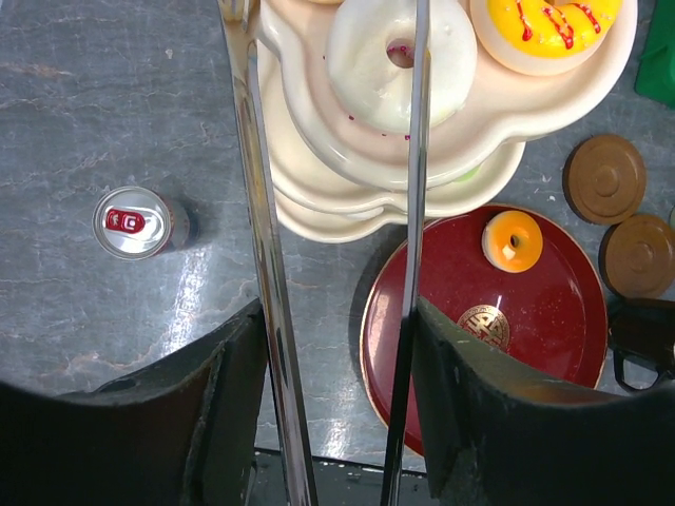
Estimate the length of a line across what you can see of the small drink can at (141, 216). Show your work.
Actual size ≈ 4.9 cm
Edge pixels: (141, 188), (141, 258)
Apparent size = 258 − 188 = 70 px
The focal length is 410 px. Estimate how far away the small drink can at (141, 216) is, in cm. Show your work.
Distance = focal length × actual size / apparent size = 410 × 4.9 / 70 = 28.7 cm
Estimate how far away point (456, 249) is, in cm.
47.0
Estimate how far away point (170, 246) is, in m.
0.31
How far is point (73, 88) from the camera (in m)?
0.39
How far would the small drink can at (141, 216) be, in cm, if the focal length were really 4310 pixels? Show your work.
Distance = focal length × actual size / apparent size = 4310 × 4.9 / 70 = 301.7 cm
